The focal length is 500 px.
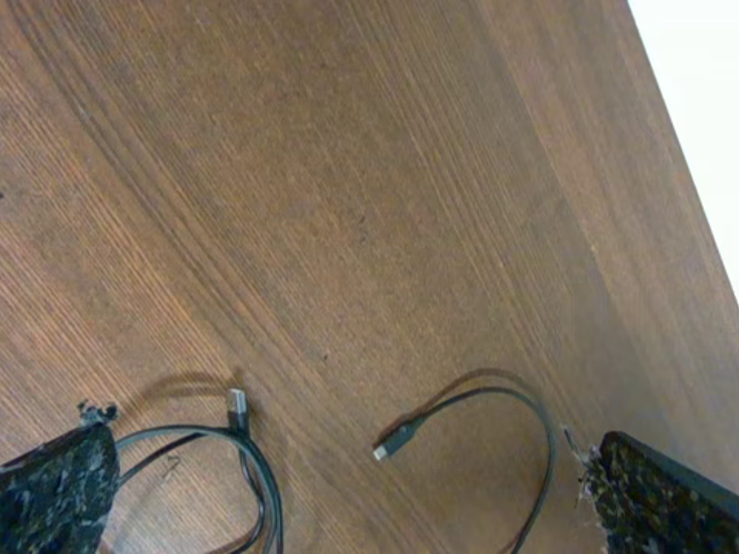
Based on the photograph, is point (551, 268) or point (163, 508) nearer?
point (163, 508)

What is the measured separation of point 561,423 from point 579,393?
0.03m

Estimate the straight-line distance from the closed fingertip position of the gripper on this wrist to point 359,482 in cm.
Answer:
25.5

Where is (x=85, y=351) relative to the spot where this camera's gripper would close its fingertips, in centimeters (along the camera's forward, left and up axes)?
(16.3, 14.7, -0.5)

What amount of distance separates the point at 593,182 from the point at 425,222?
0.544 ft

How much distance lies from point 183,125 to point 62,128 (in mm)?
59

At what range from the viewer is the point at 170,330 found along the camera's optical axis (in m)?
0.28

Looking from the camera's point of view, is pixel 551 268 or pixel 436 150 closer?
pixel 436 150

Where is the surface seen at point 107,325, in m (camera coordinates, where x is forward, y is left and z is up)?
(0.262, 0.139, -0.026)

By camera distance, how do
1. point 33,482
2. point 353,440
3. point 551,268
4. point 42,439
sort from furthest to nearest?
1. point 551,268
2. point 353,440
3. point 42,439
4. point 33,482

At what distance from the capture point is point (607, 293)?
16.67 inches

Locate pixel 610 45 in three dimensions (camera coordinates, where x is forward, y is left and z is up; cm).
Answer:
(41.3, -20.0, 19.3)

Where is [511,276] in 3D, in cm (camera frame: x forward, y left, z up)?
(37.8, -10.8, 0.1)

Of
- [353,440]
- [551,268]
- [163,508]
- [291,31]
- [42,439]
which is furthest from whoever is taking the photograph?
[551,268]

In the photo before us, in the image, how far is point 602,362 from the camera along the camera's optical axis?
424 mm

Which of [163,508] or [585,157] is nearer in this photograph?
[163,508]

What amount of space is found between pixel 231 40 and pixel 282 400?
0.21 metres

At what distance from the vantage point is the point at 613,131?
419mm

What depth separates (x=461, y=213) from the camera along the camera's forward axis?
35.6 cm

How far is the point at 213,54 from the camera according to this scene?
0.920 feet

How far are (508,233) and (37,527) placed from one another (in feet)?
1.14

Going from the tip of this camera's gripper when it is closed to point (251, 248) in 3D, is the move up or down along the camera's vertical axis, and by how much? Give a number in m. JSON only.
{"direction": "up", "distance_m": 0.051}

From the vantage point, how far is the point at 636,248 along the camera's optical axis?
0.44 meters

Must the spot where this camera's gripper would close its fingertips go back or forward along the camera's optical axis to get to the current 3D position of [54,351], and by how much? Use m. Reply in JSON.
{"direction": "forward", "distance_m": 0.157}

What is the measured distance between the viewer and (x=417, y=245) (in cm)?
34.2

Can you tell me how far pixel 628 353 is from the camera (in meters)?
0.44
